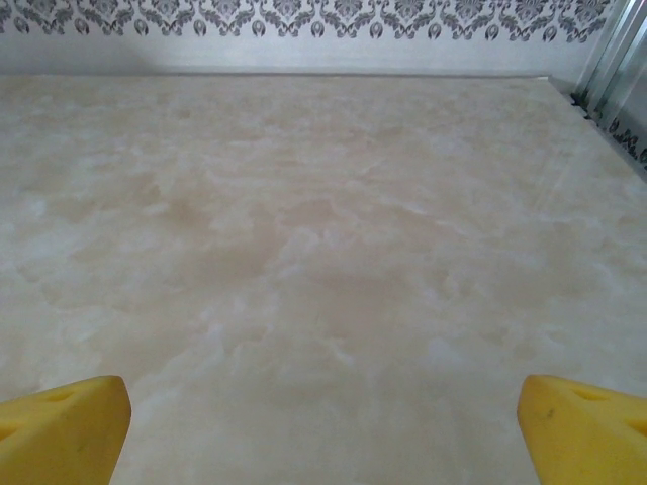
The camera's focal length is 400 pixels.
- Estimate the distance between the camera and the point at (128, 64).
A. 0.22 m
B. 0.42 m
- B
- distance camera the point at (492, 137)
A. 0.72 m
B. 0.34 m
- B
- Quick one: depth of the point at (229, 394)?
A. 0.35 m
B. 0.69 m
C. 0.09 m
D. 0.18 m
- D
